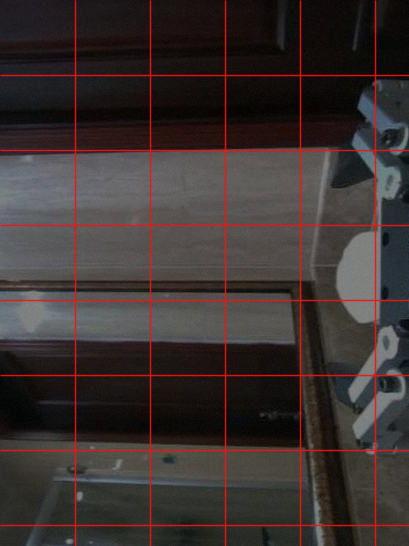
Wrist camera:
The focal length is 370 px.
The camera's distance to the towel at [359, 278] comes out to 83.6 cm.
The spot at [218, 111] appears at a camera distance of 95.0 cm.
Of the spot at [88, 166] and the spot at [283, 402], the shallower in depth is the spot at [88, 166].
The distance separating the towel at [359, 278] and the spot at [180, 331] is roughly 66.9 cm.
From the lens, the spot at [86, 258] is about 120.5 cm away.
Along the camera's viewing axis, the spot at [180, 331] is 137.8 cm out.
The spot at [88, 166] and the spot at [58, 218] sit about 18.9 cm from each other.
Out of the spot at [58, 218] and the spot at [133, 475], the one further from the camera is the spot at [133, 475].
